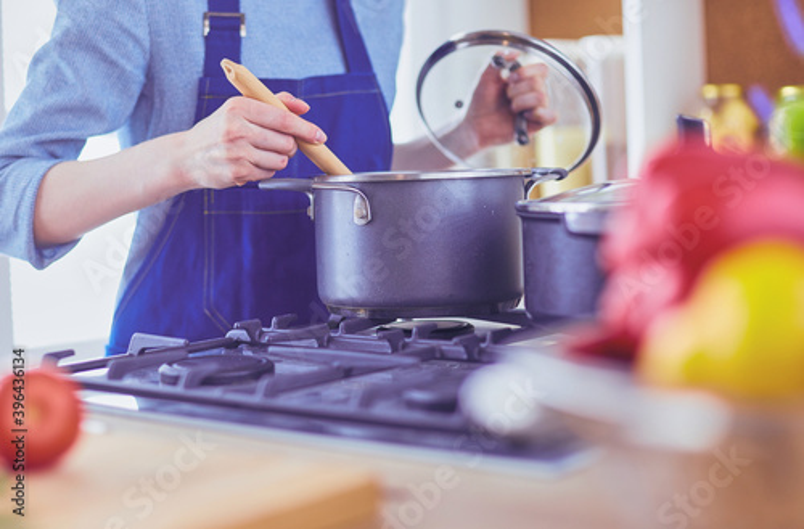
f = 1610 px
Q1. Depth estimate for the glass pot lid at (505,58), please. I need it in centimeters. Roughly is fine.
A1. 198 cm

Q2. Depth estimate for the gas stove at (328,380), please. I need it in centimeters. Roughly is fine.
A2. 144 cm

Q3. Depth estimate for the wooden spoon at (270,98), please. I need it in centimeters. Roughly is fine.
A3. 171 cm

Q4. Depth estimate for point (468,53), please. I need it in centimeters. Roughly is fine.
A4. 198 cm

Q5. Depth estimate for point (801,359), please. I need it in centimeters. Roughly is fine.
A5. 110 cm

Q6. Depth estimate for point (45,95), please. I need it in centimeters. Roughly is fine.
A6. 187 cm

